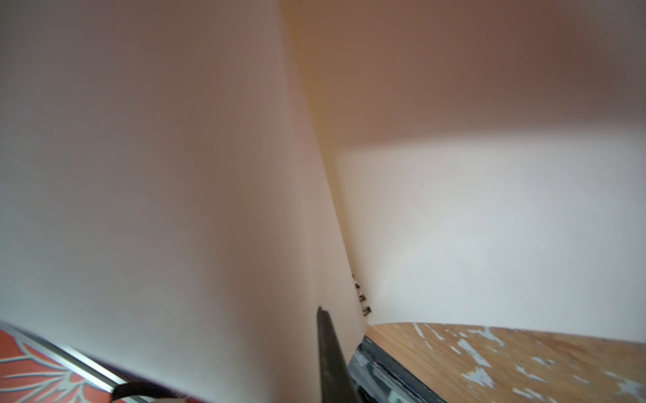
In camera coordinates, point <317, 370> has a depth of 0.094 meters.
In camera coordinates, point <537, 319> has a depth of 0.109 meters.
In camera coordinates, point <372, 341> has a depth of 0.338 meters.
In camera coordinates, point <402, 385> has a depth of 0.351 meters.
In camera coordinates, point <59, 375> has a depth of 0.480 meters.
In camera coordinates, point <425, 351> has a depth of 0.223 meters.
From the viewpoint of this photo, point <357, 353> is 0.450 meters away.
